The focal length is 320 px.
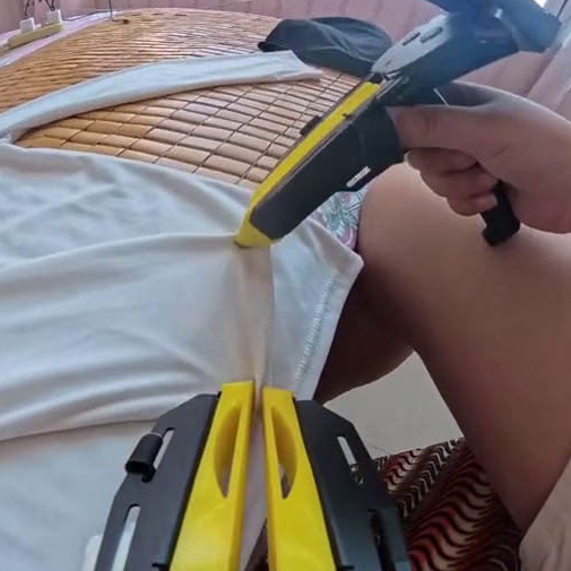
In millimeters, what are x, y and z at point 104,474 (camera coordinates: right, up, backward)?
(-97, -94, -129)

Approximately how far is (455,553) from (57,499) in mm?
307

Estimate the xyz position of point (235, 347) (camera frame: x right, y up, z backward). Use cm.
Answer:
(-3.0, -3.7, -18.8)

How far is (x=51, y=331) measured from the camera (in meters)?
0.169

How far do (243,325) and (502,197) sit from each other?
0.192 metres

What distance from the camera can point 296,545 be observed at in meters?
0.053

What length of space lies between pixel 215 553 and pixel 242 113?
0.418 m

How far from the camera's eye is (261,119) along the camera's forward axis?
363 mm

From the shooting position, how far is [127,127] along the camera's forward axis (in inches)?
12.79

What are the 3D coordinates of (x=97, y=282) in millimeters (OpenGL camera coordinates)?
(-125, 9, -195)

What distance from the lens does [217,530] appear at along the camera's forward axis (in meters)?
0.055

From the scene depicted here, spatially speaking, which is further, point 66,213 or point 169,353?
point 66,213

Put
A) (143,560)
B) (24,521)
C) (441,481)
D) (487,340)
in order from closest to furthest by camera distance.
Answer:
(143,560), (24,521), (487,340), (441,481)

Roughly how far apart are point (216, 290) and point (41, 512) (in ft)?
0.564

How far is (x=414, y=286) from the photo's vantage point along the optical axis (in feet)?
0.864

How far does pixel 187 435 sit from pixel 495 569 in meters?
0.265

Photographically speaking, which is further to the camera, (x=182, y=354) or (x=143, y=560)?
(x=182, y=354)

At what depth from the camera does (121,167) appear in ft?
0.861

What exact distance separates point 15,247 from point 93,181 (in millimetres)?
88

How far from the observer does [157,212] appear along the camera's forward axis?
0.787 feet

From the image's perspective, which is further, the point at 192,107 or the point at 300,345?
the point at 192,107

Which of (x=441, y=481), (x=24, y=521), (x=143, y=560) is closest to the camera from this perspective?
(x=143, y=560)

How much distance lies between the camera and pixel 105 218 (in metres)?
0.229
